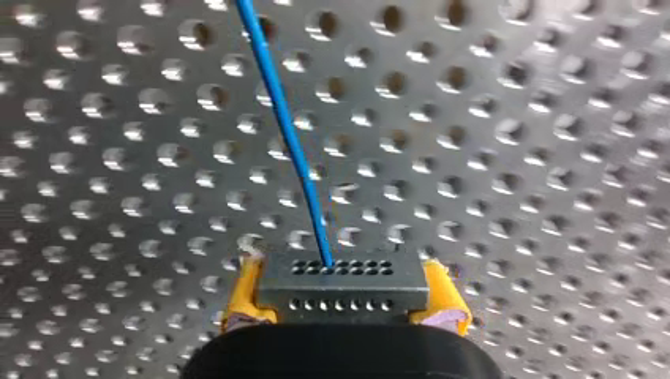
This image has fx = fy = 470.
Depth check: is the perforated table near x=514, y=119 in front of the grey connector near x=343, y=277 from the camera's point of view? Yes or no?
No.
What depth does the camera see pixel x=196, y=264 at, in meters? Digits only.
0.197
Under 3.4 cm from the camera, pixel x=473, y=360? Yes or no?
No.
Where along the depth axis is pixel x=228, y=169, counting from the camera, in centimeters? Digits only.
17.5
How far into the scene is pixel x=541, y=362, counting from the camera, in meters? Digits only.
0.227
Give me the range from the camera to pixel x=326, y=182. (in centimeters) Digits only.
17.7
